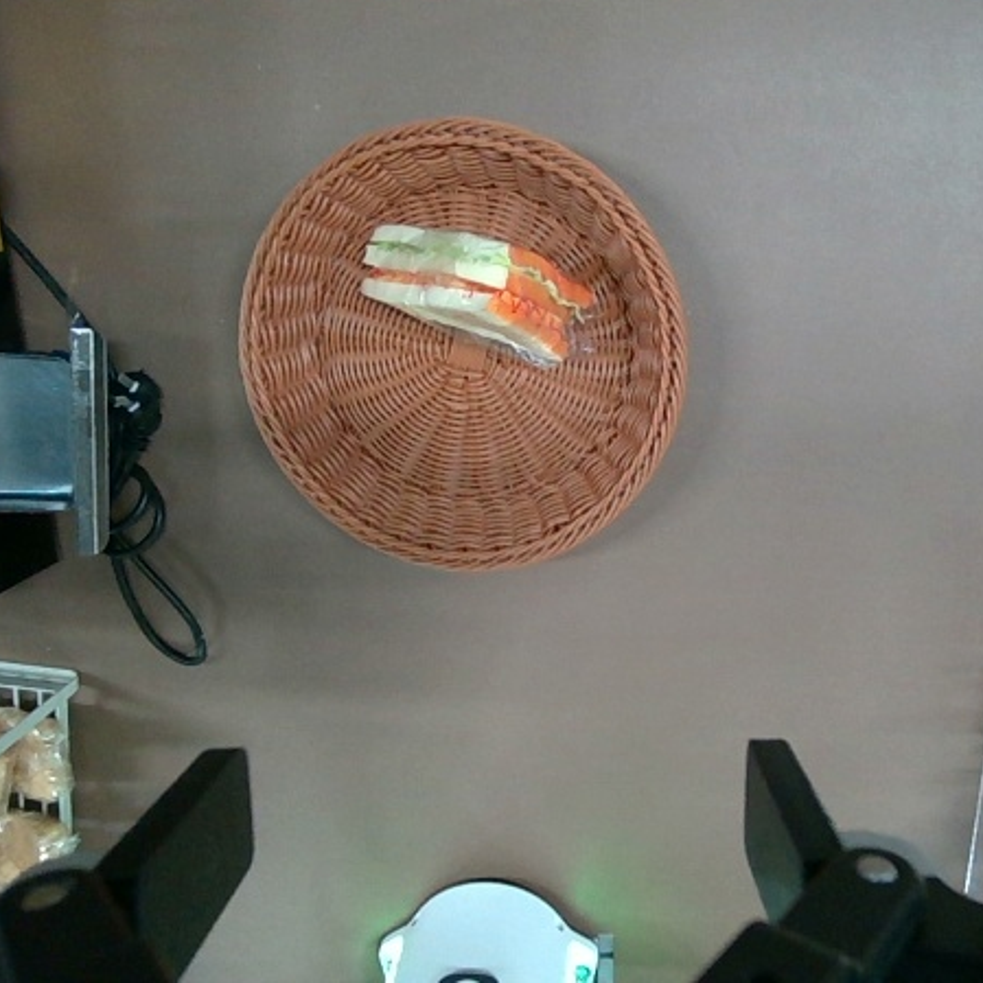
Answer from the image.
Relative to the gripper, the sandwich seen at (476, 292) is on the left.
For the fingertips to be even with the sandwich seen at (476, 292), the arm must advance 327 mm.
